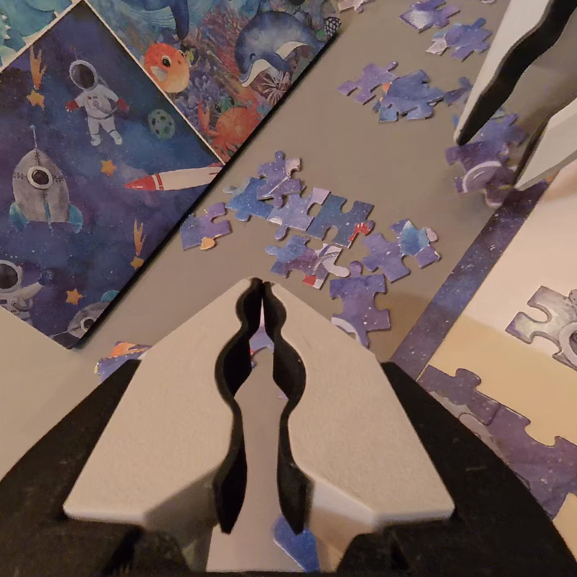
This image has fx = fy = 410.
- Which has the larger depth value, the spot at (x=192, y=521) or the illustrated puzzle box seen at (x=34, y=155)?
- the illustrated puzzle box seen at (x=34, y=155)
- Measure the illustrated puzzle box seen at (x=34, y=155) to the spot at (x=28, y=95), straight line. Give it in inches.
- about 1.1 in
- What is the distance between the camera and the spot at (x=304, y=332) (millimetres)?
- about 106 mm
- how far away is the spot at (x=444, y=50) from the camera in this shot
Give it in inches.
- about 11.5 in
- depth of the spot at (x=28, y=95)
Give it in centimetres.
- about 20.9 cm
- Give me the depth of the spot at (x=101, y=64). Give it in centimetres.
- about 22.9 cm
